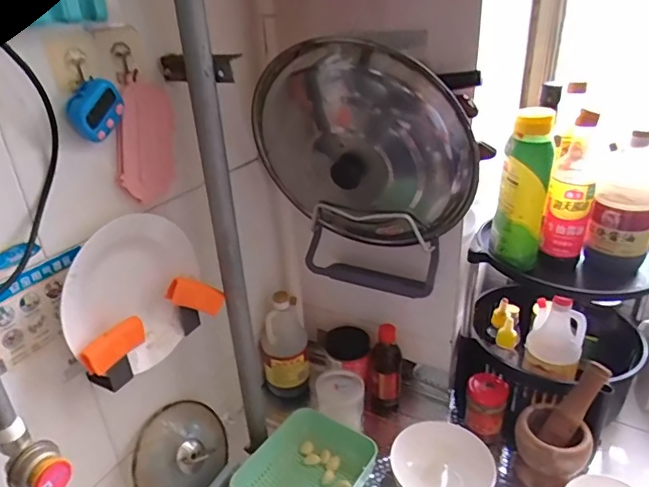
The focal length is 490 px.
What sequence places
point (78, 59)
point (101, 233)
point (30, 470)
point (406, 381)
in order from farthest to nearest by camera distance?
point (406, 381) → point (101, 233) → point (78, 59) → point (30, 470)

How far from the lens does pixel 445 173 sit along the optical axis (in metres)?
0.68

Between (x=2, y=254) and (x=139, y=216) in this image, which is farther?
(x=139, y=216)

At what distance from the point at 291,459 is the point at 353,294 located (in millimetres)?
303

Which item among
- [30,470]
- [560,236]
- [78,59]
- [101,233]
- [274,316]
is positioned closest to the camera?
[30,470]

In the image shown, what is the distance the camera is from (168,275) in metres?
0.66

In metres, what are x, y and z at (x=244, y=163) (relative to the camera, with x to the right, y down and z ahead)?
(-0.132, -0.133, 0.804)

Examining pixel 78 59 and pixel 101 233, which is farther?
pixel 101 233

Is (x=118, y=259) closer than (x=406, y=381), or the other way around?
(x=118, y=259)

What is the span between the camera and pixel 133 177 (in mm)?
591

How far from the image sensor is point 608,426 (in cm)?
86.1

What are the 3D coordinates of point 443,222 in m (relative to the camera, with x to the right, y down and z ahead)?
(0.192, -0.033, 0.781)

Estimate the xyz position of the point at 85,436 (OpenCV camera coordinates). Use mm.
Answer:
(-302, 243, 613)

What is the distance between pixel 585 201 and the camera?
699 mm

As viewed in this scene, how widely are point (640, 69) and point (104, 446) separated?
0.77 meters

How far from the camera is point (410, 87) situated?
0.60m

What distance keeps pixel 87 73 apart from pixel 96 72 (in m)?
0.01

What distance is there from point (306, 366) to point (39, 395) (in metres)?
0.47

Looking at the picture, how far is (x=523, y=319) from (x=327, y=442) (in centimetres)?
45.7

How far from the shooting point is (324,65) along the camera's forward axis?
675 millimetres

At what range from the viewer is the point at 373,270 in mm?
882

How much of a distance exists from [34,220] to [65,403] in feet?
0.75
